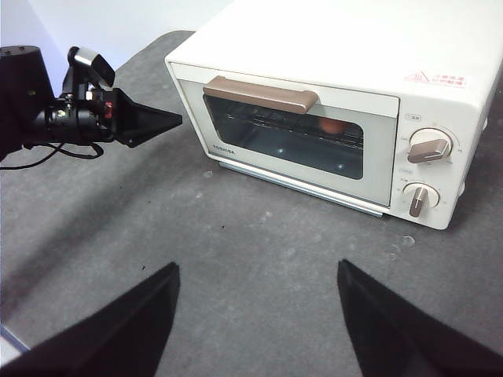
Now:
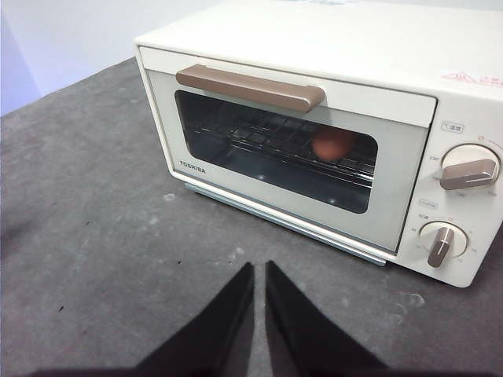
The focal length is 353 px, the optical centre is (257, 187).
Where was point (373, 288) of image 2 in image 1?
[374, 234]
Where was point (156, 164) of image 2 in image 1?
[193, 146]
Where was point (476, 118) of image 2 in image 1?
[429, 110]
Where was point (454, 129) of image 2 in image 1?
[414, 118]
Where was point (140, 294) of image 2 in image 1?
[198, 252]
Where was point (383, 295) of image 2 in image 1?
[381, 239]
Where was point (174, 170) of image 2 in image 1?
[209, 152]
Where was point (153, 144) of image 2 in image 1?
[188, 128]
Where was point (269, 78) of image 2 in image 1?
[275, 84]
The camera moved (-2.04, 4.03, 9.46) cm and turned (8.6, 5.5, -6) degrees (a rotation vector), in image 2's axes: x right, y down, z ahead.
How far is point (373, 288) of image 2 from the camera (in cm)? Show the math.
Match in image 1: (374, 234)
Lens distortion: small
Corrected for the turn = (374, 234) rotated by (-8.6, -5.5, 6) degrees = (332, 298)
Parallax in x = 332 − 373 = -41 px
Pixels from centre = 332 − 257 = 75 px
Depth = (focal length × move right − pixels from centre × move ahead) ÷ parallax = (353 × (-2.04) − 75 × 9.46) ÷ (-41) = (-720.12 − 709.5) ÷ (-41) = -1429.62 ÷ (-41) = 34.9 cm
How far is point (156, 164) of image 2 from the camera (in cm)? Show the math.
Match in image 1: (193, 146)
Lens distortion: small
Corrected for the turn = (193, 146) rotated by (-8.6, -5.5, 6) degrees = (160, 190)
Parallax in y = 190 − 164 = 26 px
Pixels from centre = 190 − 187 = 3 px
Depth = (focal length × move down − pixels from centre × move ahead) ÷ parallax = (353 × 4.03 − 3 × 9.46) ÷ 26 = (1422.59 − 28.38) ÷ 26 = 1394.21 ÷ 26 = 53.6 cm
